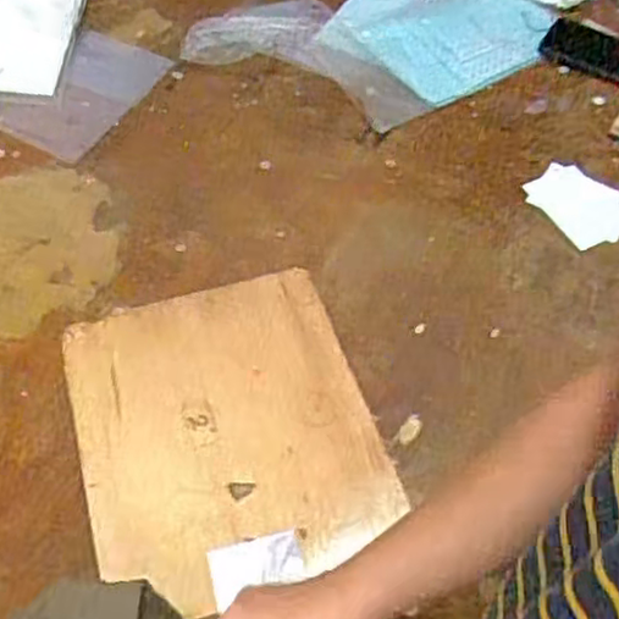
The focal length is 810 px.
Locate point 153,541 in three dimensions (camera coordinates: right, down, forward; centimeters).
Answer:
(-12.4, 17.9, 65.5)

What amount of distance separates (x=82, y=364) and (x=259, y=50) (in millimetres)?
473

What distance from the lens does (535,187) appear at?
35.07 inches

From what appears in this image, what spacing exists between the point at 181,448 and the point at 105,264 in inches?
8.30

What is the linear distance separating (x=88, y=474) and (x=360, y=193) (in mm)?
408

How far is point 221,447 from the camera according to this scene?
705 mm

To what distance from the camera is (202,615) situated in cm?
63.1

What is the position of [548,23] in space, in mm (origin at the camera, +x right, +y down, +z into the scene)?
(311, -375, 1044)

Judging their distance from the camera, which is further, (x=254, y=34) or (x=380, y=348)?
(x=254, y=34)

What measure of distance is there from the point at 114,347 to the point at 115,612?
0.772ft

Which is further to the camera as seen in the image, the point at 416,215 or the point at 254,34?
the point at 254,34

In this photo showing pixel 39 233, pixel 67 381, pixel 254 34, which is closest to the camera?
pixel 67 381

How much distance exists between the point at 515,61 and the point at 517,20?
0.261ft

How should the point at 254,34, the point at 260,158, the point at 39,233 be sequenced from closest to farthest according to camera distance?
1. the point at 39,233
2. the point at 260,158
3. the point at 254,34

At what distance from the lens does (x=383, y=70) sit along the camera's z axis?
97.4cm

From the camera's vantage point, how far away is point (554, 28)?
40.84 inches

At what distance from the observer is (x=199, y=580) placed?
64.2 centimetres

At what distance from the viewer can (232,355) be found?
2.452 ft

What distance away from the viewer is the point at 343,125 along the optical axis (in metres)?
0.93

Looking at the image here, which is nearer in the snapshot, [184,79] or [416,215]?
[416,215]

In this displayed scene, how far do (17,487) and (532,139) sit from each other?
0.66 meters

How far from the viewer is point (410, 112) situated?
0.95m

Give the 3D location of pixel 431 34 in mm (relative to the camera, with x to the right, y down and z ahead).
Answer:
(153, -349, 1004)
